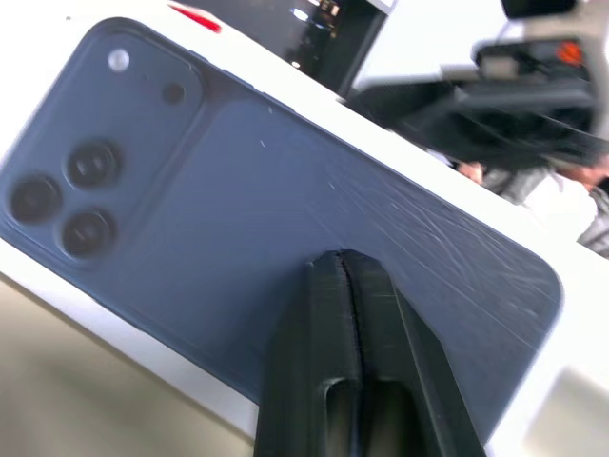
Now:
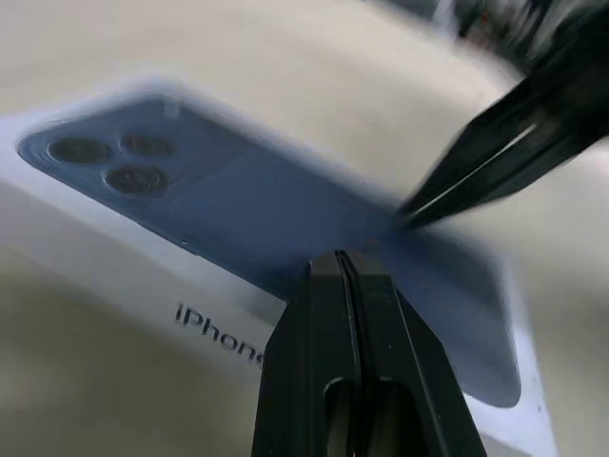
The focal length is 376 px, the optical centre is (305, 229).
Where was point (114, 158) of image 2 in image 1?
moved
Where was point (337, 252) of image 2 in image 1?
on the gripper
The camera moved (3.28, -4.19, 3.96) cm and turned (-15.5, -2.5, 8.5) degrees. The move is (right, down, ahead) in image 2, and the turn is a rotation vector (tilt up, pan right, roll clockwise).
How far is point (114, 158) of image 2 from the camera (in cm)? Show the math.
In image 1: it moved, so can't triangulate
Depth ≈ 12.0 cm
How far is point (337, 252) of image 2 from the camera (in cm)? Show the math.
In image 1: it moves with the camera, so can't triangulate
Depth ≈ 8.8 cm
